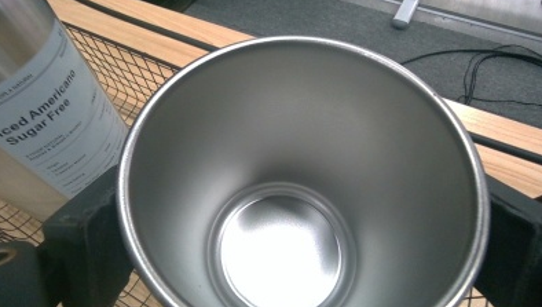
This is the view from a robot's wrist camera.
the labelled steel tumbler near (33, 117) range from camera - 131 mm
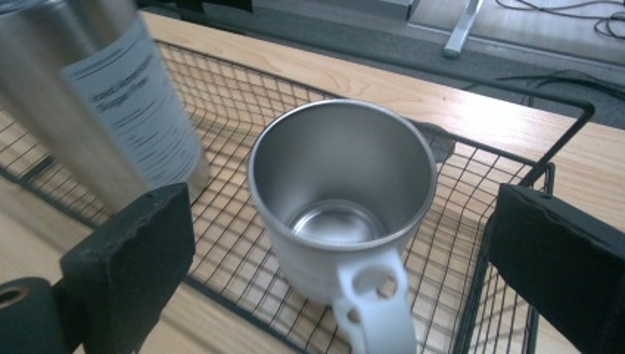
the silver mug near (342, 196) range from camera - 219 mm
